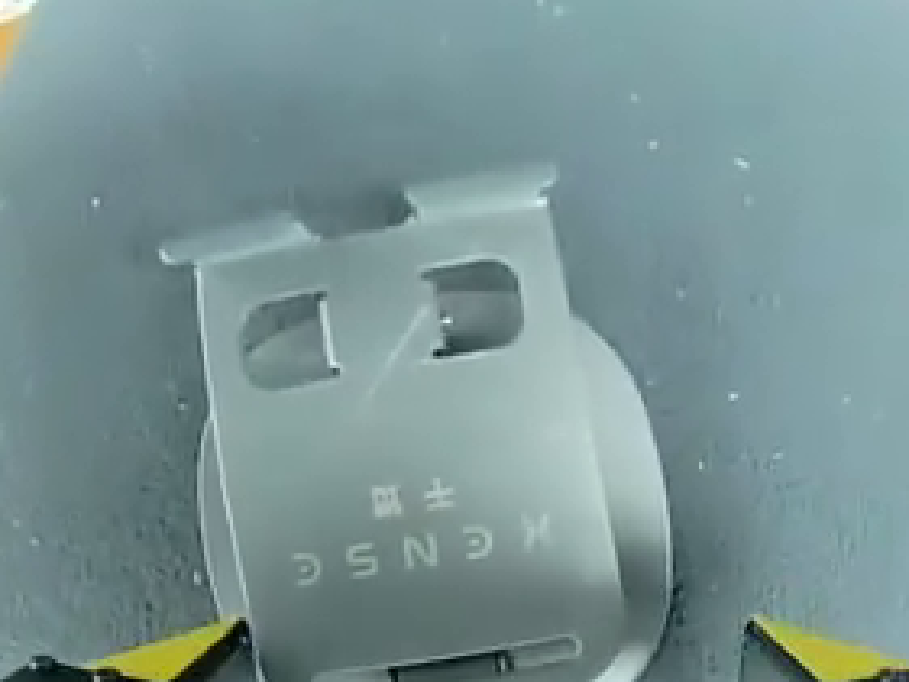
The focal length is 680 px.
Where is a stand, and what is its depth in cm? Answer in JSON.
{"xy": [418, 489], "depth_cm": 10.3}
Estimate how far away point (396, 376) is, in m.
0.104
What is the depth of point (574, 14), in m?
0.132
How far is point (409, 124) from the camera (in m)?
0.129
